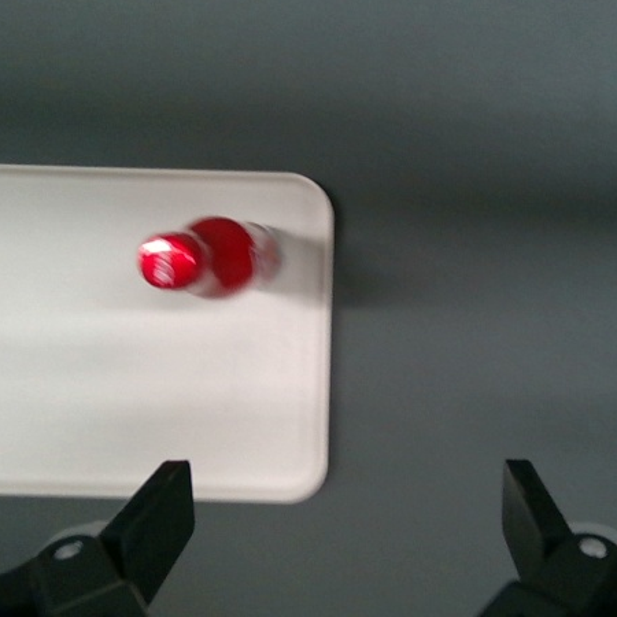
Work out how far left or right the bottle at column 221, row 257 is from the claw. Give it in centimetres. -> 7.3 centimetres to the left to line up with the bottle at column 221, row 257.
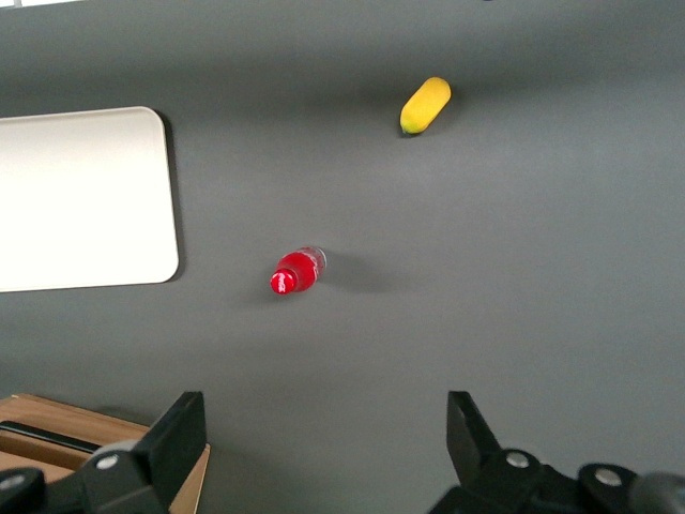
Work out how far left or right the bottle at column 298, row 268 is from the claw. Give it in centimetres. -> 5.0 centimetres to the left to line up with the bottle at column 298, row 268.
